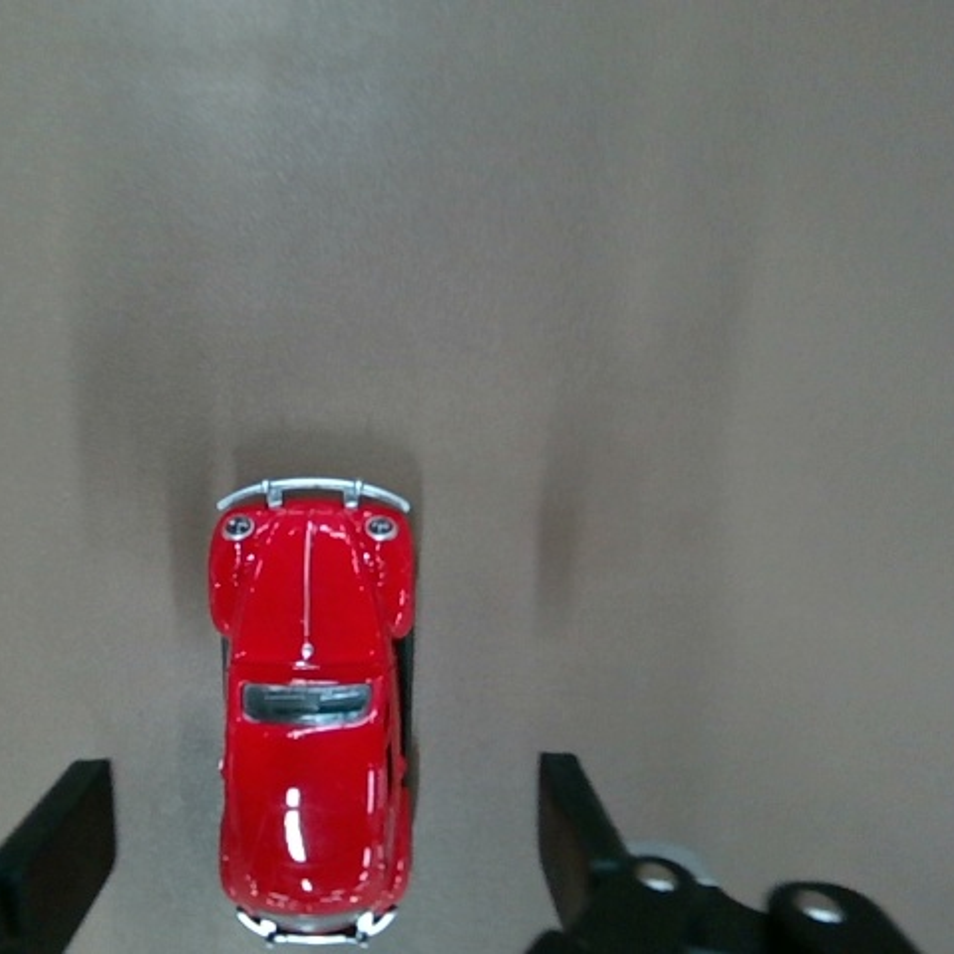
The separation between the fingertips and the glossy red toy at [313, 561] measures 5.1 centimetres.
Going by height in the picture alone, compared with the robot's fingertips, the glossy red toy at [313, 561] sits higher.
